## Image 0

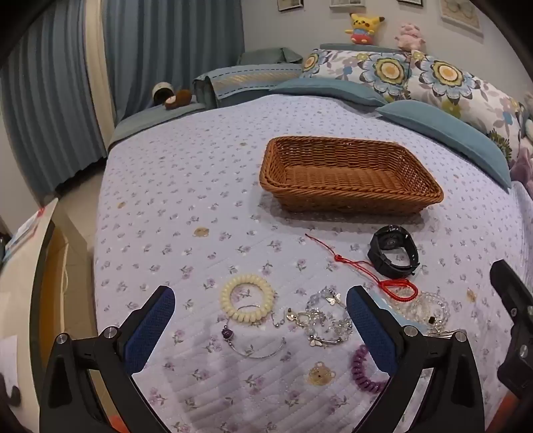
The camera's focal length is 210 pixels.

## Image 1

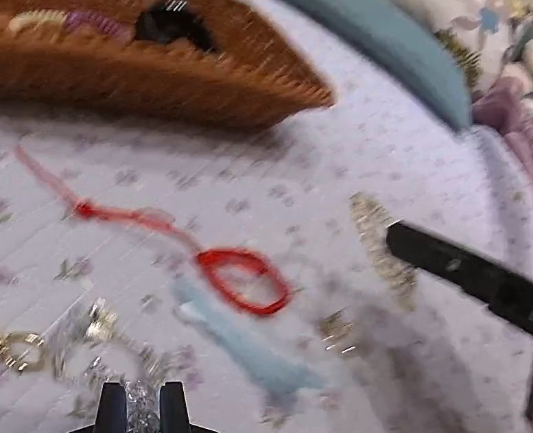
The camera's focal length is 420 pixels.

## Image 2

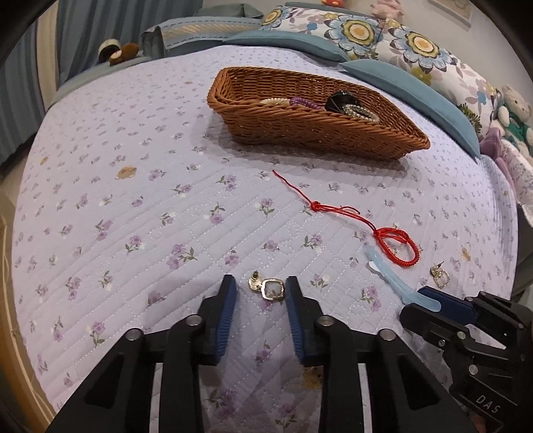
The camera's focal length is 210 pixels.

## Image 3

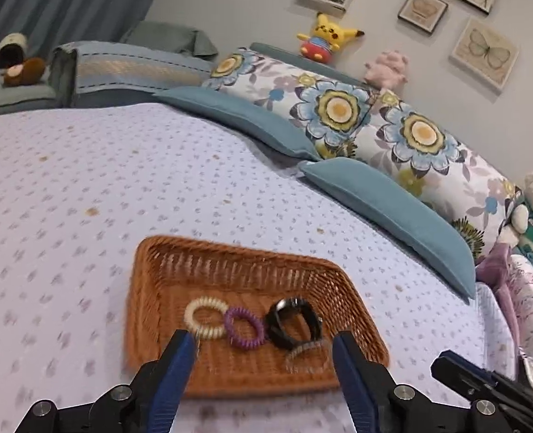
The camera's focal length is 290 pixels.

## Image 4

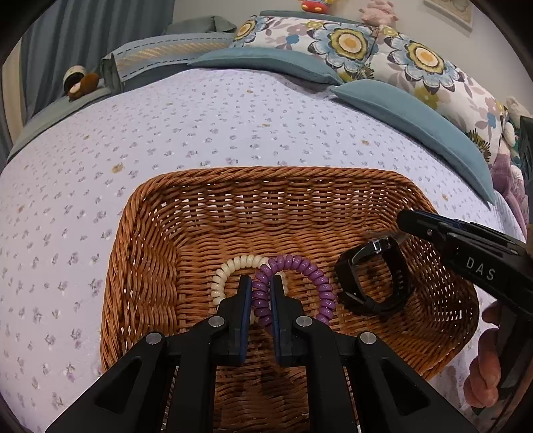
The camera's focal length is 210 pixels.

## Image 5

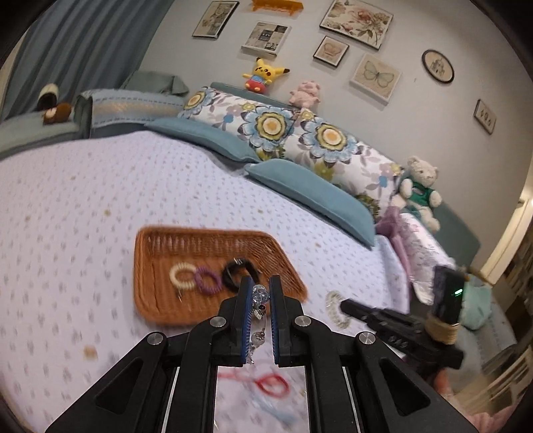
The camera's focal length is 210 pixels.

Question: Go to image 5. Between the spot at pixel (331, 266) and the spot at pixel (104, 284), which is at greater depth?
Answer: spot at pixel (331, 266)

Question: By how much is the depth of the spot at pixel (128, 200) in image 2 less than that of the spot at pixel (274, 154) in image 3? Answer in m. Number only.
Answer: 0.770

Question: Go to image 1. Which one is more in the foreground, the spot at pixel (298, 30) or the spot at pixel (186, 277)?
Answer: spot at pixel (186, 277)

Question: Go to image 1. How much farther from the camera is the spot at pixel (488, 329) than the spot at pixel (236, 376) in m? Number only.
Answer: 0.169

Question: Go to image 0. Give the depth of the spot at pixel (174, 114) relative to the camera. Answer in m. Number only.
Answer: 1.073

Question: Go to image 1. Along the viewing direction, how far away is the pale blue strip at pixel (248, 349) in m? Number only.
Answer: 0.177

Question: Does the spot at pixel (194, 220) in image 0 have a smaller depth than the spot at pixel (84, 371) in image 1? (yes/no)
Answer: no

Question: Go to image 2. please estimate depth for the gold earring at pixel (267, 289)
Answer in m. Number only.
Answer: 0.122

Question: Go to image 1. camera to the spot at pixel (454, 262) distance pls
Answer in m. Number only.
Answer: 0.175

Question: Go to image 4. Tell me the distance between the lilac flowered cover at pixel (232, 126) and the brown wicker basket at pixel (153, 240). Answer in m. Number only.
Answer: 0.279

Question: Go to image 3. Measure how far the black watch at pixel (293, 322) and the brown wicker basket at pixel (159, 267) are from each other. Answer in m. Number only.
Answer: 0.178

